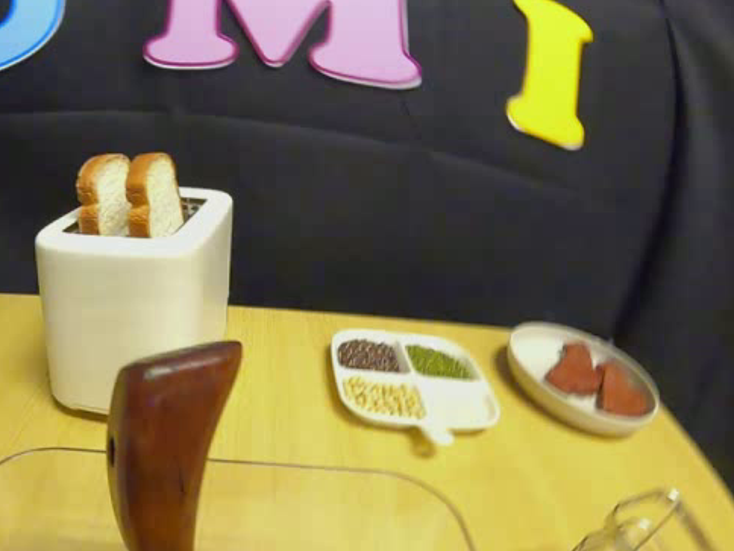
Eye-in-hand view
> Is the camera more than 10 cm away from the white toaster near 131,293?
Yes
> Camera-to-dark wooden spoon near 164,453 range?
It's roughly 7.6 cm from the lens.
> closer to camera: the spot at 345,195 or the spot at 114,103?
The spot at 114,103.
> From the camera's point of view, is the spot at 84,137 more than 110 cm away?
No
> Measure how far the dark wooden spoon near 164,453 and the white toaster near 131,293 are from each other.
About 24.2 cm, straight-line.
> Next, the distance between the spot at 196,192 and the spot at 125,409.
roughly 41.5 cm
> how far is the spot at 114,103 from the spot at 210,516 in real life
Roughly 55.2 cm.
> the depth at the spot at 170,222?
About 33.2 cm.
